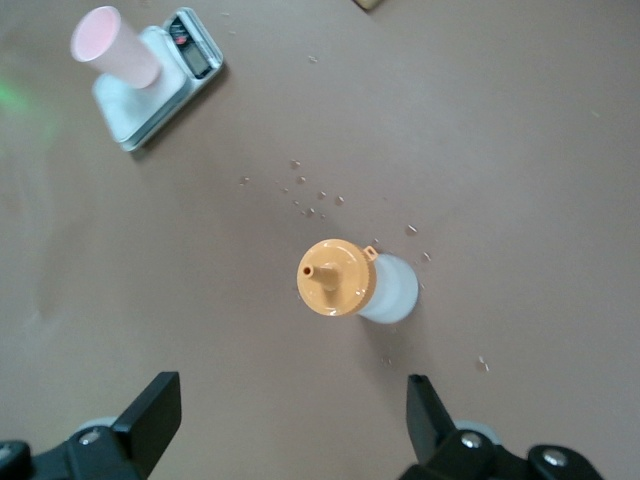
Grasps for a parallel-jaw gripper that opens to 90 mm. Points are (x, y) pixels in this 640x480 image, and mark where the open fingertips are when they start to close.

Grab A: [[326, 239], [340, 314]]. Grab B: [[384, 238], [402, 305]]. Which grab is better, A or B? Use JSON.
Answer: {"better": "A", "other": "slips"}

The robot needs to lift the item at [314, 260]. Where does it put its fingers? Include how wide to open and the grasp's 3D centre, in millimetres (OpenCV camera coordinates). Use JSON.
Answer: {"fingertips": [[323, 234], [333, 322]], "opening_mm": 58, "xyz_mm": [4, 23, 252]}

